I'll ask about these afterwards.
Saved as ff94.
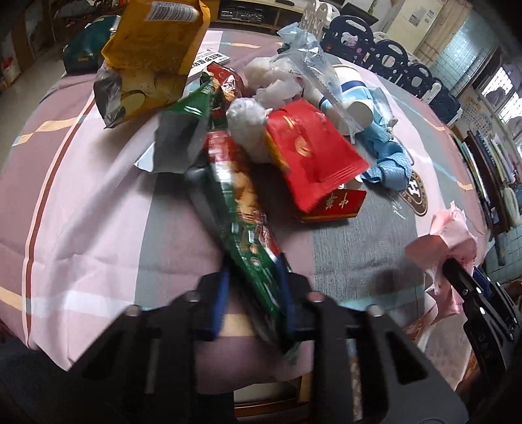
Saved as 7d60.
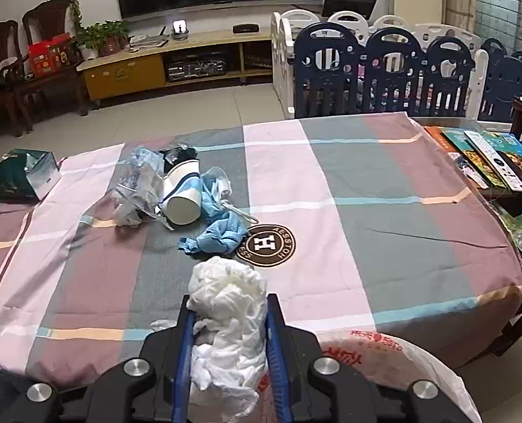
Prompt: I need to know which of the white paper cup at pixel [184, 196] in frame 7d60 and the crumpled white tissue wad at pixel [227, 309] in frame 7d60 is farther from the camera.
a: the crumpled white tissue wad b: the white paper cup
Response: b

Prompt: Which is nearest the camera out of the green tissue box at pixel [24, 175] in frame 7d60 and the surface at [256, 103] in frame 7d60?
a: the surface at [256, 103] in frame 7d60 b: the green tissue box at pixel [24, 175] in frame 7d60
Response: b

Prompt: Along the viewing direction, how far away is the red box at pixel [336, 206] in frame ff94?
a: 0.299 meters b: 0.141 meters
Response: b

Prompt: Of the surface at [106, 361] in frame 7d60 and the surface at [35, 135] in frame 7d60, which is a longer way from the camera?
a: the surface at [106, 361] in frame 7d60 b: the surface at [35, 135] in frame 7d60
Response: b

